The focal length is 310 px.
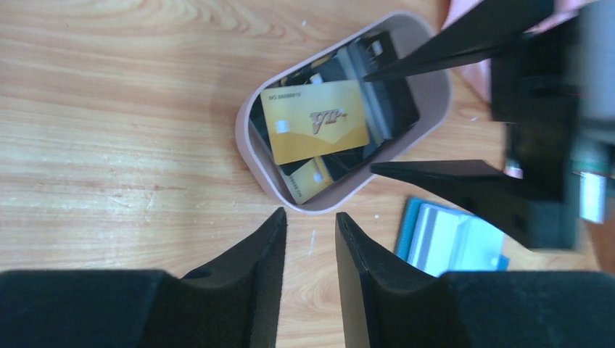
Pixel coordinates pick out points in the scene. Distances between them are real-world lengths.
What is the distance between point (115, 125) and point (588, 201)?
0.837 feet

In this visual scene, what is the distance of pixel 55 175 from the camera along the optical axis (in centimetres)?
19.2

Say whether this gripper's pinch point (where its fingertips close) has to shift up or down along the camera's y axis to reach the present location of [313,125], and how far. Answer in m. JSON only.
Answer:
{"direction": "up", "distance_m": 0.057}

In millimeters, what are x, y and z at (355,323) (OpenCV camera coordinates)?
(11, 37, 78)

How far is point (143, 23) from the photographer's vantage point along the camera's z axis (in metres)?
0.210

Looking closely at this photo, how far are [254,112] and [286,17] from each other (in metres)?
0.095

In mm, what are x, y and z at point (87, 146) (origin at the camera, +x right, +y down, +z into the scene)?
(-145, -20, 199)

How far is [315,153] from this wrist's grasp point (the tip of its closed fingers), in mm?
97

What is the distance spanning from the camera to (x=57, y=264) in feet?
0.639

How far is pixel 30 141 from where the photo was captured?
186mm

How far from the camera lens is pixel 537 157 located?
0.137 m

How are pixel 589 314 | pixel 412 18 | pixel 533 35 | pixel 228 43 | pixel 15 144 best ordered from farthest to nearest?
pixel 412 18, pixel 228 43, pixel 15 144, pixel 533 35, pixel 589 314

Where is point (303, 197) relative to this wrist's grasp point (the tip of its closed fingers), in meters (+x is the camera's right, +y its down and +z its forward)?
(-0.007, -0.003, 0.098)

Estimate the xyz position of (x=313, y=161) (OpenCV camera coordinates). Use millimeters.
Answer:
(1, -13, 248)

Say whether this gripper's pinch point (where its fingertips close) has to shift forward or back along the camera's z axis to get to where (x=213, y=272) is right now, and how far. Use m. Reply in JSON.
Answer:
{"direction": "back", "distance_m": 0.073}

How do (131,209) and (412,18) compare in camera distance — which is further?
(412,18)

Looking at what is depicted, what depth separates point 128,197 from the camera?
0.689 feet

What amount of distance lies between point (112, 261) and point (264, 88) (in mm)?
153

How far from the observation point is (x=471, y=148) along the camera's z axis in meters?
0.354

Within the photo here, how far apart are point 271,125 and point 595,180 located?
176 mm

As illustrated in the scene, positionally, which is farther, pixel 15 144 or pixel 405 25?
pixel 405 25

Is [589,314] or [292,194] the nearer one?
[589,314]

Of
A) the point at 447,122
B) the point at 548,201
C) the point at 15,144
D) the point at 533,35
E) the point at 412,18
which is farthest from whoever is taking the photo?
the point at 447,122

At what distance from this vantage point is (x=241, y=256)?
0.297 ft

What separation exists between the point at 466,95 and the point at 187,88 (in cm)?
29.1

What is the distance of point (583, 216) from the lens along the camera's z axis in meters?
0.120

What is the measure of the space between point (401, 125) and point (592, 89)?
0.561ft
